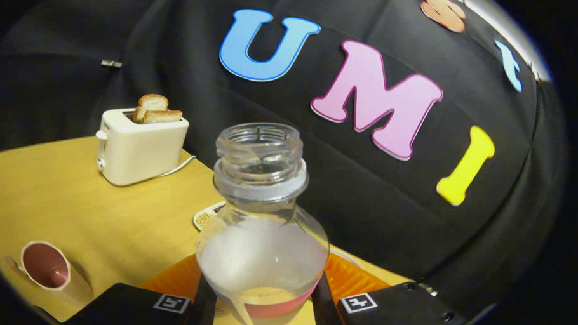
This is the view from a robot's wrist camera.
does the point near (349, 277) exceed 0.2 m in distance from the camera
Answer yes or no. no
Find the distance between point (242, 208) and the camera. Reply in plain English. Point (242, 208) sits 0.077 m from the camera.
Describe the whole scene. A clear open bottle stands in the foreground between the gripper's fingers, above a light wooden table. A white toaster with bread in it and a mug are on the left side of the table. Behind them hangs a black cloth with large colorful letters on it.
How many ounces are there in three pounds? There are 48 ounces in three pounds.
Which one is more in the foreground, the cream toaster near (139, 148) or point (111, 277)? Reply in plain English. Looking at the cream toaster near (139, 148) and point (111, 277), the camera sits closer to point (111, 277).
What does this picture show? It shows a gripper with a clear bottle at a table that has a toaster and a mug on it, in front of a black backdrop with colorful letters.
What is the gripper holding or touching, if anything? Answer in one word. Bottle
